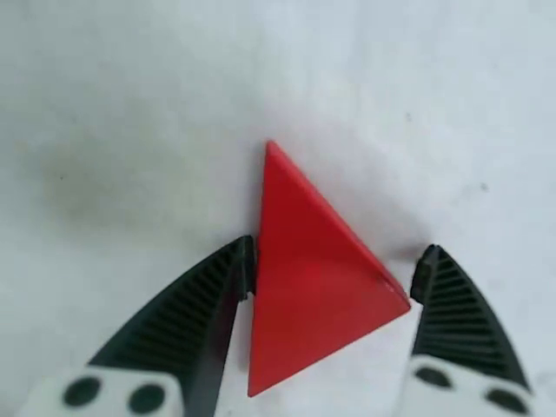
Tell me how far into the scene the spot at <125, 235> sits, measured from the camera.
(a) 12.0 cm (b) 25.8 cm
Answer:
(a)
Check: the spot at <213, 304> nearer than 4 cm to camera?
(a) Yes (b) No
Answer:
(b)
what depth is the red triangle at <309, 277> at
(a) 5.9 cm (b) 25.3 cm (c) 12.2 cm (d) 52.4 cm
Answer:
(c)
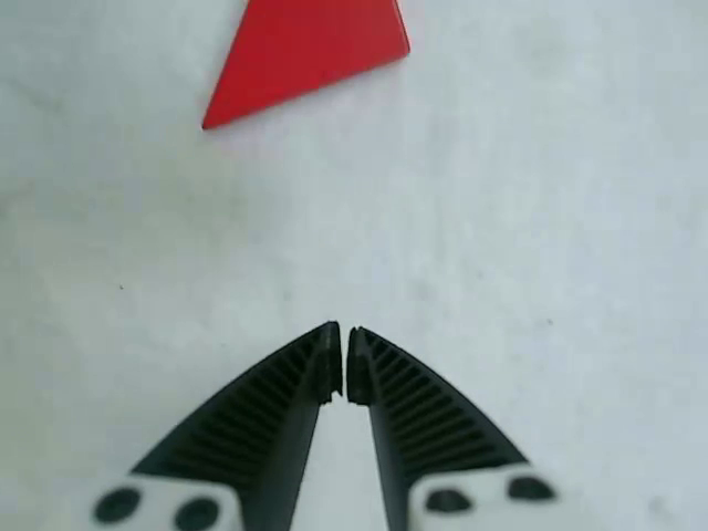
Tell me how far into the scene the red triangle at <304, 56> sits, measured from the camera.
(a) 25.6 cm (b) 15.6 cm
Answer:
(b)
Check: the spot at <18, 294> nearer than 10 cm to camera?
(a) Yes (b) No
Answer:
(b)
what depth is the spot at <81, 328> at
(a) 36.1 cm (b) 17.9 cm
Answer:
(b)
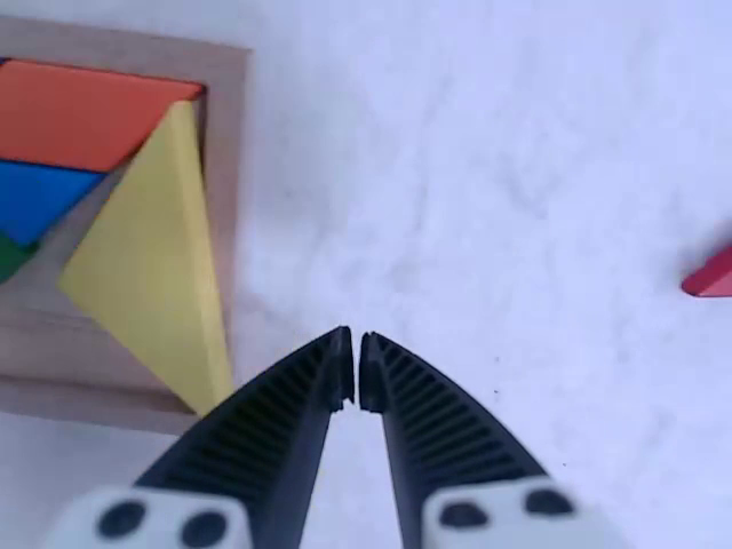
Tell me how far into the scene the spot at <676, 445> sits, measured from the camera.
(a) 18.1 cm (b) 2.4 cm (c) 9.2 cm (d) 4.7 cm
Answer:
(a)
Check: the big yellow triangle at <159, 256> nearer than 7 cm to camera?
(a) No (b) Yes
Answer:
(a)
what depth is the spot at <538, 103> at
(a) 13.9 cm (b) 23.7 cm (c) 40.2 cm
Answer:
(a)
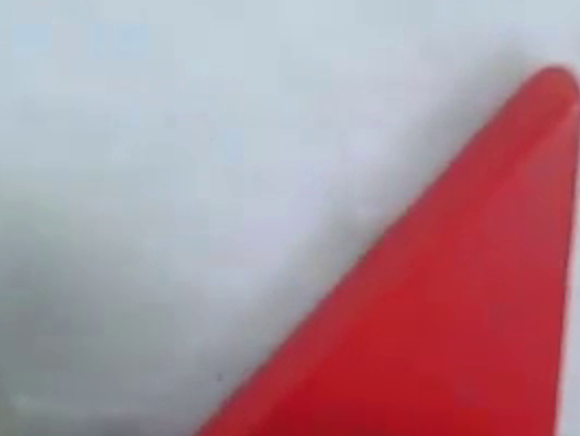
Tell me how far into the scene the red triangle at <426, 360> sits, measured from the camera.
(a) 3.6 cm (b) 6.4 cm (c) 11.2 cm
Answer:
(c)
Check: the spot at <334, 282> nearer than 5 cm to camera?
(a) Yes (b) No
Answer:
(b)
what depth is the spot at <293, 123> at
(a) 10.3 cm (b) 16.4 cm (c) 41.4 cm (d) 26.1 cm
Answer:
(a)
